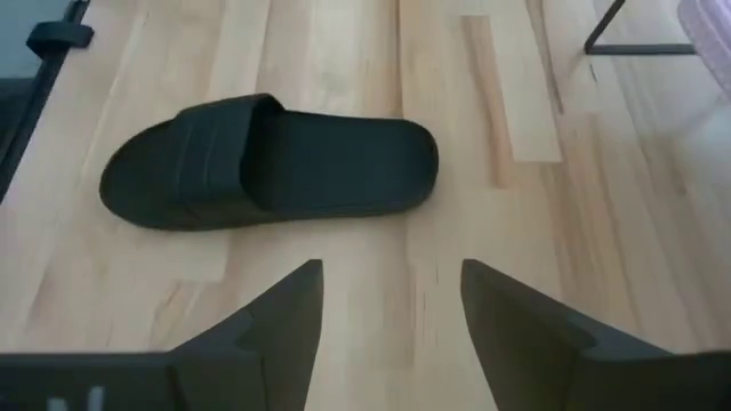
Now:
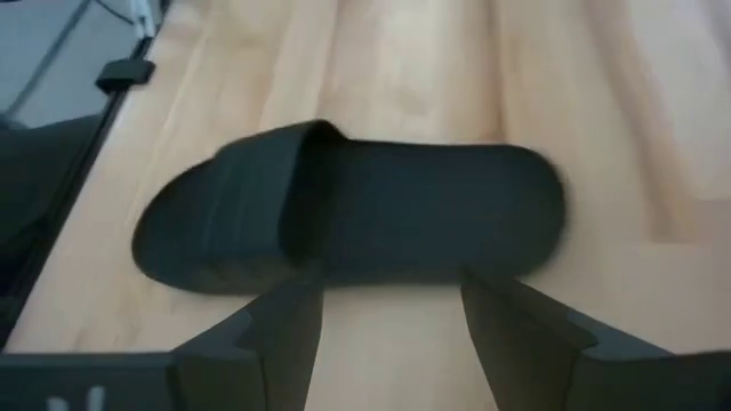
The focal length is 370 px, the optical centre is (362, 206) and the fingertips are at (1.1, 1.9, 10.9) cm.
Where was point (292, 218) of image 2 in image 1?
[247, 168]
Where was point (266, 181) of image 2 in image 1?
[227, 139]
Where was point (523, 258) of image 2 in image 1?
[408, 198]
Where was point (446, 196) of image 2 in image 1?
[359, 155]
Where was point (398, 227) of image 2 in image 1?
[325, 177]
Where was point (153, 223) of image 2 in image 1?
[117, 173]
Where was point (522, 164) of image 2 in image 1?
[413, 135]
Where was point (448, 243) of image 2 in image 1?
[360, 188]
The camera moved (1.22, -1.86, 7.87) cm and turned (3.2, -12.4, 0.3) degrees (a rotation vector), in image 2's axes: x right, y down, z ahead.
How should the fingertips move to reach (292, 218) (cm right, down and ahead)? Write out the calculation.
In image 1: (247, 168)
Lens distortion: small
Without the rotation = (247, 168) rotated by (-3.2, 12.4, -0.3) degrees = (331, 190)
Shift in x = 331 - 292 = 39 px
Pixels from centre = 331 - 362 = -31 px
Depth = (focal length * move right - pixels from centre * move ahead) / shift = (370 * 1.22 - (-31) * 7.87) / 39 = (451.4 - (-243.97)) / 39 = 695.37 / 39 = 17.8 cm
Right of the camera = (x - centre x) * depth / focal length = (292 - 362) * 17.8 / 370 = -3.4 cm
Down from the camera = (y - centre y) * depth / focal length = (218 - 206) * 17.8 / 370 = 0.6 cm
From the fingertips = (right, down, depth) - fingertips = (-3.4, 0.6, 17.8) - (1.1, 1.9, 10.9) = (-4.5, -1.3, 6.9) cm
Would the fingertips close on that exact spot? no
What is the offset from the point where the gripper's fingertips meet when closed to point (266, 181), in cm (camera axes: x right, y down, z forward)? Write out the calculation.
In image 1: (227, 139)
Lens distortion: small
Without the rotation = (227, 139) rotated by (-3.2, 12.4, -0.3) degrees = (313, 164)
Shift in x = 313 - 266 = 47 px
Pixels from centre = 313 - 362 = -49 px
Depth = (focal length * move right - pixels from centre * move ahead) / shift = (370 * 1.22 - (-49) * 7.87) / 47 = (451.4 - (-385.63)) / 47 = 837.03 / 47 = 17.8 cm
Right of the camera = (x - centre x) * depth / focal length = (266 - 362) * 17.8 / 370 = -4.6 cm
Down from the camera = (y - centre y) * depth / focal length = (181 - 206) * 17.8 / 370 = -1.2 cm
From the fingertips = (right, down, depth) - fingertips = (-4.6, -1.2, 17.8) - (1.1, 1.9, 10.9) = (-5.7, -3.1, 6.9) cm
Would the fingertips close on that exact spot? no
